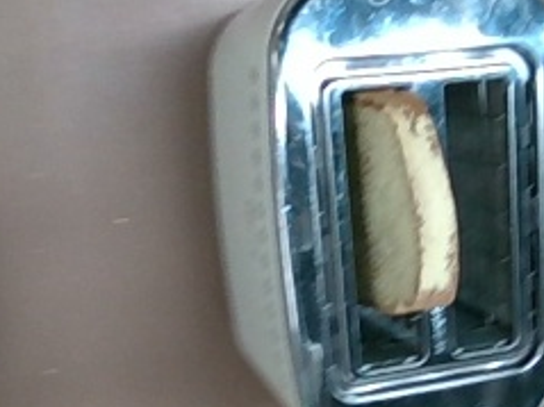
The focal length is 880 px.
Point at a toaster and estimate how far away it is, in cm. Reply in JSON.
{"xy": [460, 35], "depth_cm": 41.2}
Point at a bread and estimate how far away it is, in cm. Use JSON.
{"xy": [404, 208], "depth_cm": 39.8}
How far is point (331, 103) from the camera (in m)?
0.404
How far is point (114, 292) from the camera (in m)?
0.577
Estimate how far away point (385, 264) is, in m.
0.421
